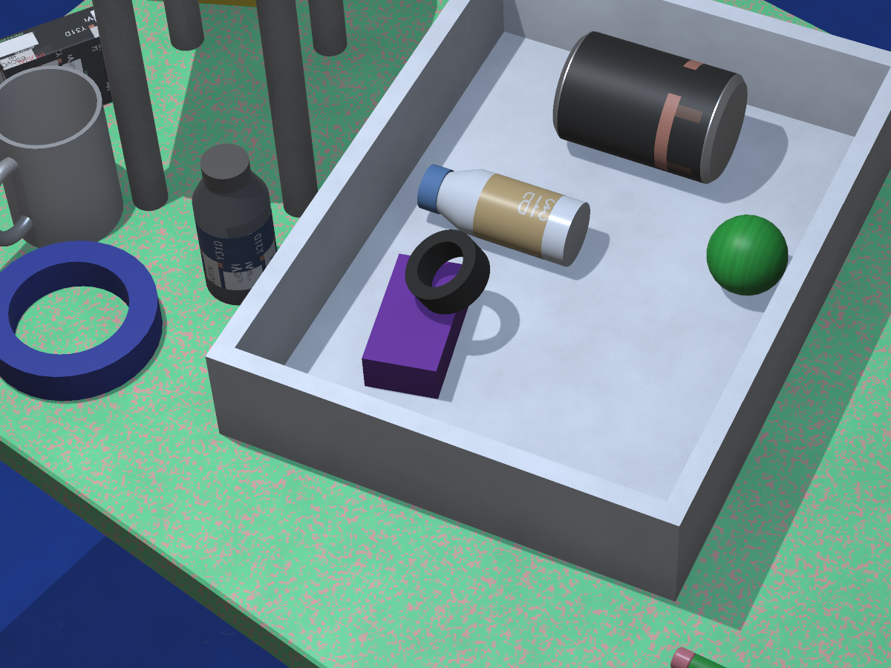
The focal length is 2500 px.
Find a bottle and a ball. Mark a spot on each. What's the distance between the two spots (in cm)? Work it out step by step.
Bottle: pixel (232, 223), depth ≈ 153.3 cm
Ball: pixel (747, 254), depth ≈ 153.8 cm
Offset across the image ≈ 31.7 cm
Depth offset = 153.8 - 153.3 = 0.5 cm
Distance = √(offset across the image² + depth offset²) = √(31.7² + 0.5²) = 31.7 cm
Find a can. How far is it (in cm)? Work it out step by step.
Pixel: (650, 107)
Edge pixels: (559, 78), (739, 134)
Size in the image = √((739 - 559)² + (134 - 78)²) = 189 px
Actual size ≈ 12.5 cm
Distance from the camera = focal length × actual size / size in the image = 2500 × 12.5 / 189 = 165.3 cm
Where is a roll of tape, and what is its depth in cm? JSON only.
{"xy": [96, 361], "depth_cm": 153.6}
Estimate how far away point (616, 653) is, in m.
1.415
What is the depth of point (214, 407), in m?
1.540
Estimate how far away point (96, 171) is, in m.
1.591
